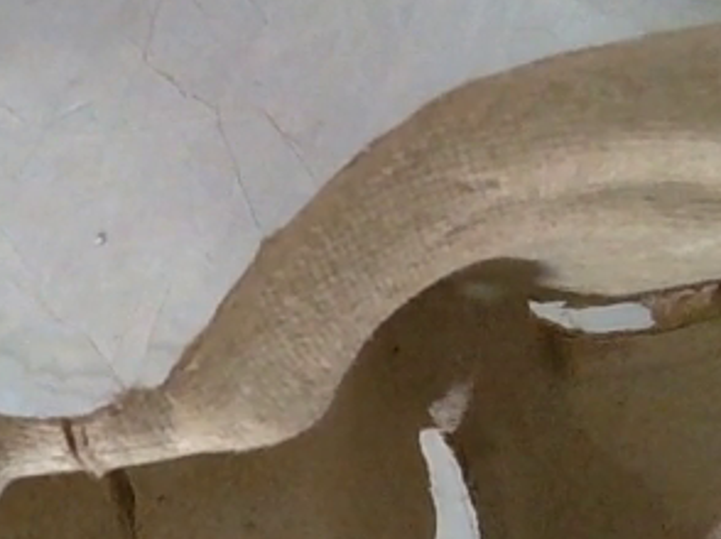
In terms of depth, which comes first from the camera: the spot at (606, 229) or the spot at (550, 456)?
spot at (606, 229)

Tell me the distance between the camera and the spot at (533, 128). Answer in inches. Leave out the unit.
2.4

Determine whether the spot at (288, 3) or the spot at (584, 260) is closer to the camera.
spot at (584, 260)

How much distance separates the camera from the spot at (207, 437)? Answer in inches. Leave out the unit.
2.5

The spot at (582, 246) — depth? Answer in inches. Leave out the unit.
3.0

